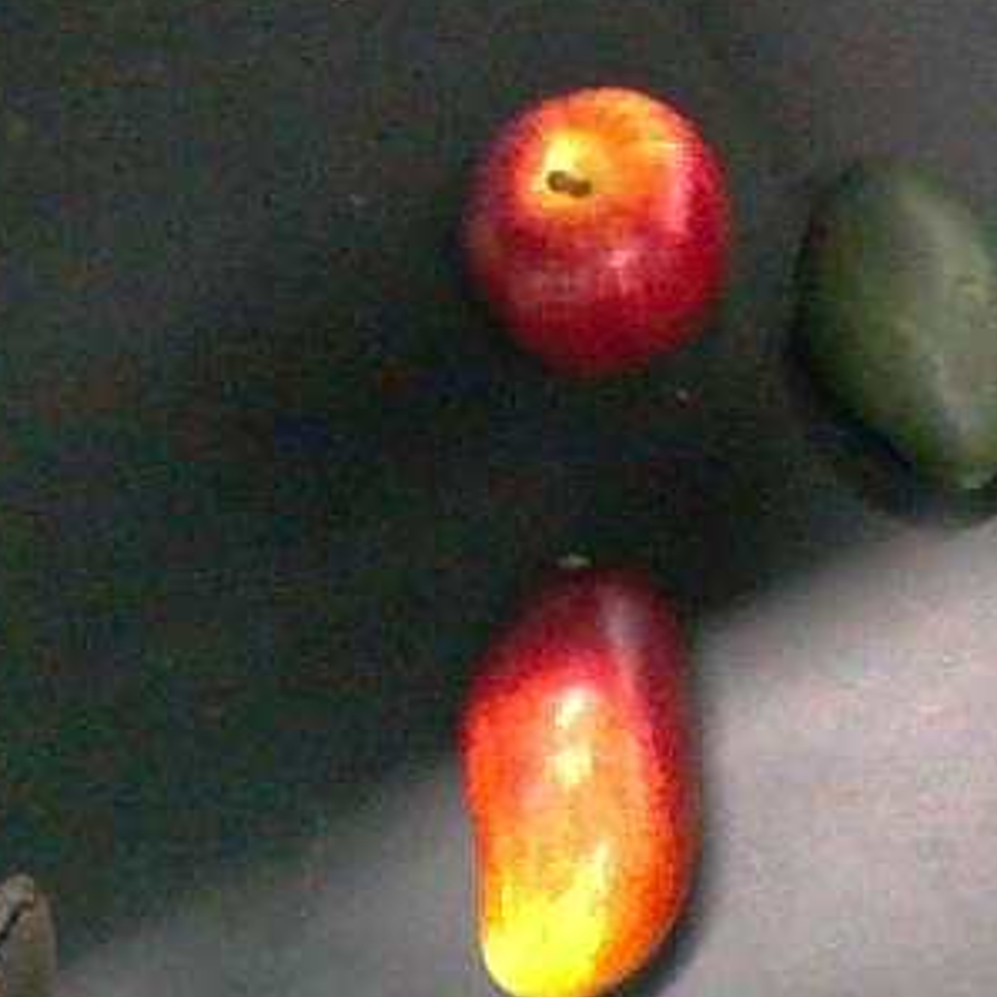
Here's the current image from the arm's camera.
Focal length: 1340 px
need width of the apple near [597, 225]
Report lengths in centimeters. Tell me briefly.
Best guess: 7.5 cm.
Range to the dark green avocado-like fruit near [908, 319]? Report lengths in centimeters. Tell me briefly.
36.2 cm.
